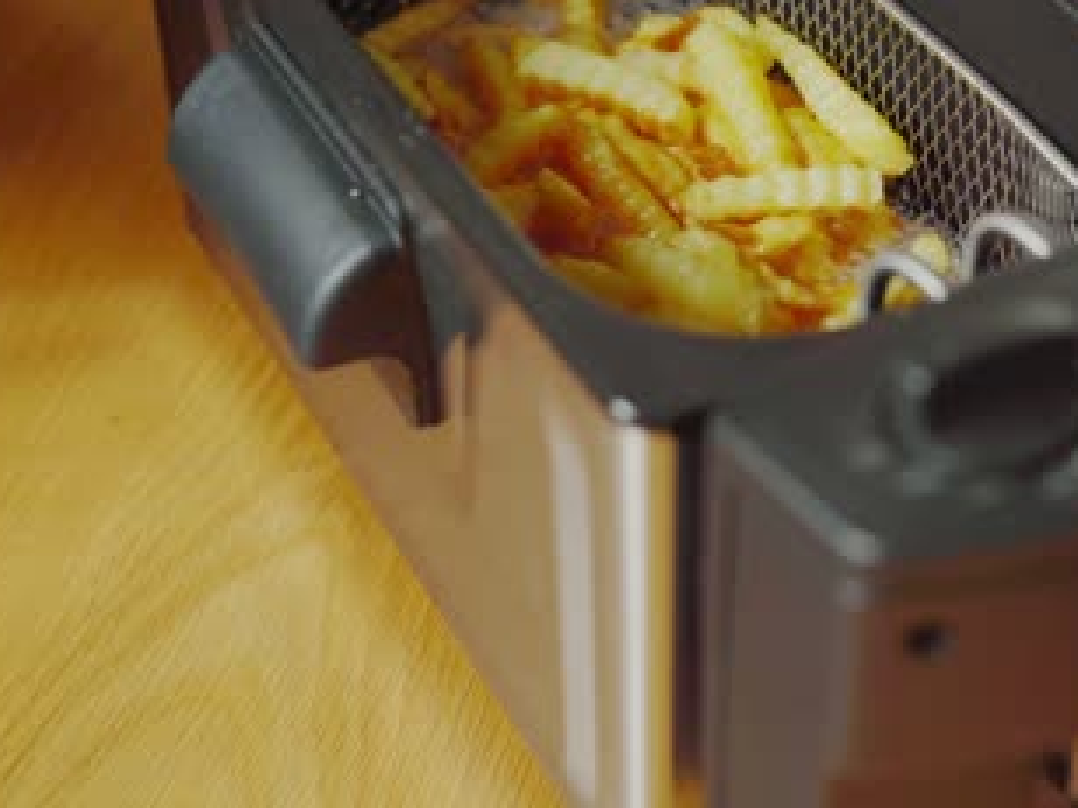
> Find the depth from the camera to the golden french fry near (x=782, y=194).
about 0.893 metres
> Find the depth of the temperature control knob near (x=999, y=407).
about 0.699 metres
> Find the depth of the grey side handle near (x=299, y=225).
about 0.822 metres
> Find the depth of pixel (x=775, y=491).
about 0.700 metres
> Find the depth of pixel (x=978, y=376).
about 0.698 metres
